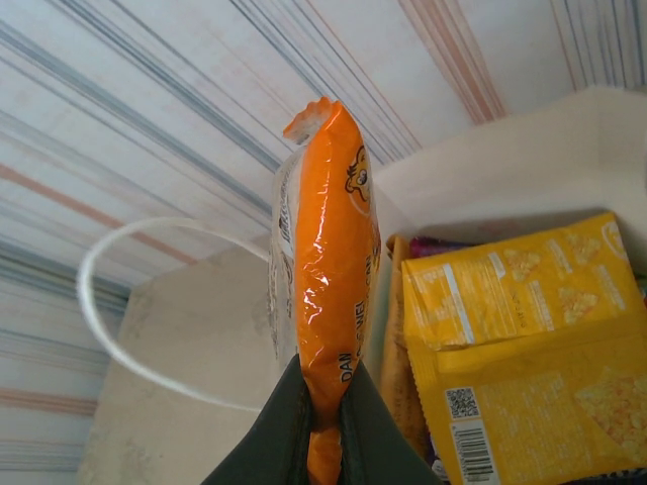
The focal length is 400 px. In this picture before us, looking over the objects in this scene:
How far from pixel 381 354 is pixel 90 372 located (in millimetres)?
880

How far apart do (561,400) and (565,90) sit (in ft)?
1.15

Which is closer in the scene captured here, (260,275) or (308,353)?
(308,353)

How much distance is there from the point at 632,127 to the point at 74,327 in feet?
3.38

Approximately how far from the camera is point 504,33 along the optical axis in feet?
1.21

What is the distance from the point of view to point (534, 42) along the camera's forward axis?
1.235 feet

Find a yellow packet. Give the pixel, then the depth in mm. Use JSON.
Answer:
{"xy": [527, 323], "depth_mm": 219}

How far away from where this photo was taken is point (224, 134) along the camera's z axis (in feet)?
1.66

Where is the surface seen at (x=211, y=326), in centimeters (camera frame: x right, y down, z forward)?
(-19.1, 15.2, 69.5)

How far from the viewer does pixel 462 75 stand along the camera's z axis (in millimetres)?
411

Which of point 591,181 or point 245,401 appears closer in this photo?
point 591,181

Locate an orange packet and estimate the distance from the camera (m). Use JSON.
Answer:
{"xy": [326, 262], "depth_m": 0.073}

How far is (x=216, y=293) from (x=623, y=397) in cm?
63.1

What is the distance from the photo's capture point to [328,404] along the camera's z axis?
7.5 centimetres

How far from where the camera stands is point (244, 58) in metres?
0.41

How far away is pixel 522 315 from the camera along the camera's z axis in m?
0.22

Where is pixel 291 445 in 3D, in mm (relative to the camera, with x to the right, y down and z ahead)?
(-4, 31, 59)

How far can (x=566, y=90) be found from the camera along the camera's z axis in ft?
1.38

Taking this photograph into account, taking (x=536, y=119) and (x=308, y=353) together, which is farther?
(x=536, y=119)
